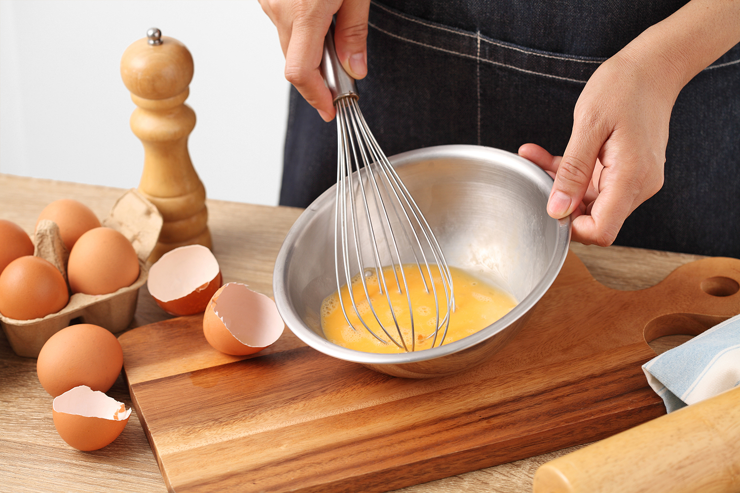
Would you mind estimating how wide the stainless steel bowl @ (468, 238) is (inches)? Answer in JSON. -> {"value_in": 8.3}
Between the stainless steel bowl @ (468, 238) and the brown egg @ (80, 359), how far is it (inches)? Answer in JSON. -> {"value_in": 11.2}
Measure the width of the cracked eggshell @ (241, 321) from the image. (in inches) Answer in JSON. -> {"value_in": 1.8}
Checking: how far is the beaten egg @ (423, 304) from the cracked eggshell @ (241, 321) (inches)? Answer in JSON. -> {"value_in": 4.8}
